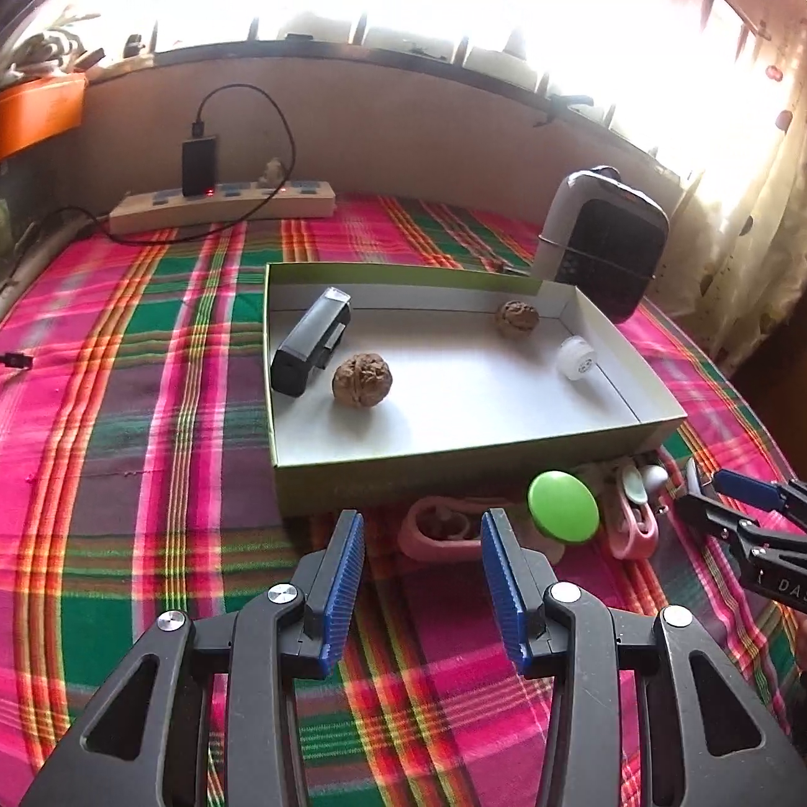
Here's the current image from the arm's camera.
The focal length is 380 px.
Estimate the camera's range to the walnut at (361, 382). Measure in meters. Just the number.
0.173

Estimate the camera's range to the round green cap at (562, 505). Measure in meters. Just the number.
0.141

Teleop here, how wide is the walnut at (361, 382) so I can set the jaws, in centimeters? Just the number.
2.8

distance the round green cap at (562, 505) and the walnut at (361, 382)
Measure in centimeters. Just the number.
10.2

